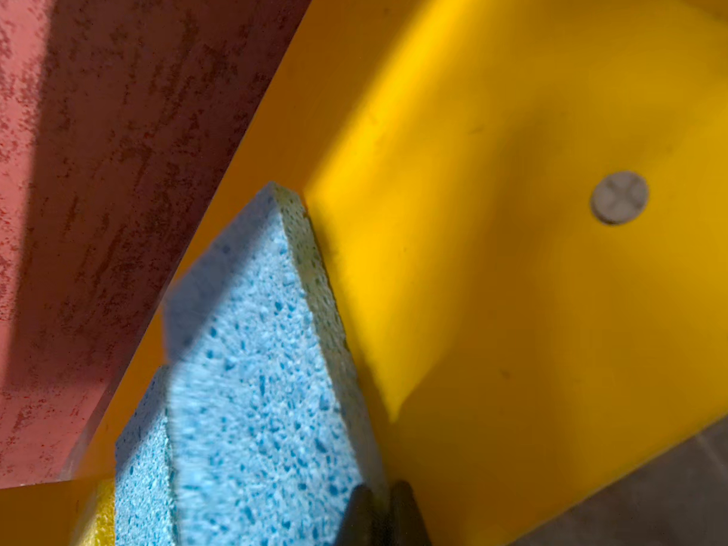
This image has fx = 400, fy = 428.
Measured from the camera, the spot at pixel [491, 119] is 9.9 centimetres away.
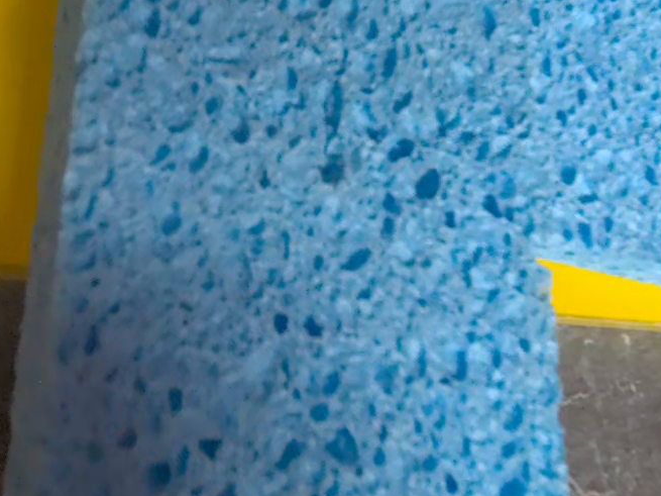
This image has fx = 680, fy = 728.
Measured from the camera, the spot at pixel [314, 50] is 9.4 centimetres away.
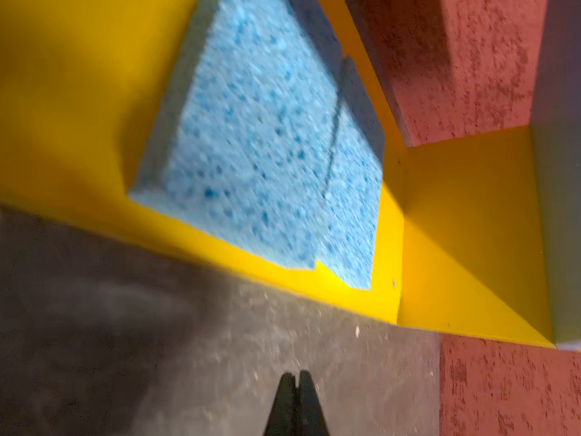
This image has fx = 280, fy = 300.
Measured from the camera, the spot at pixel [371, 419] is 24.4 centimetres away.
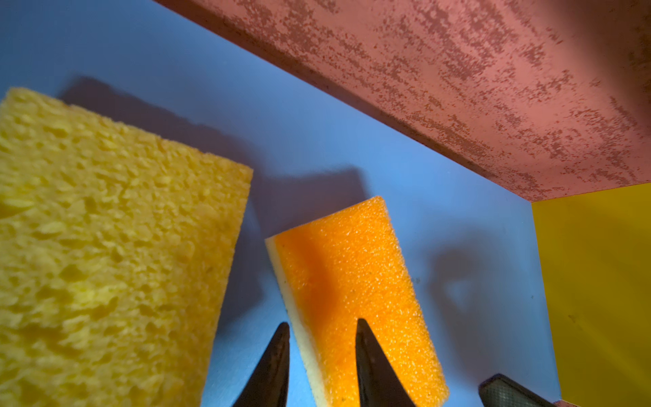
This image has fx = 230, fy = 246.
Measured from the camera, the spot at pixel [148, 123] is 10.1 centimetres away.
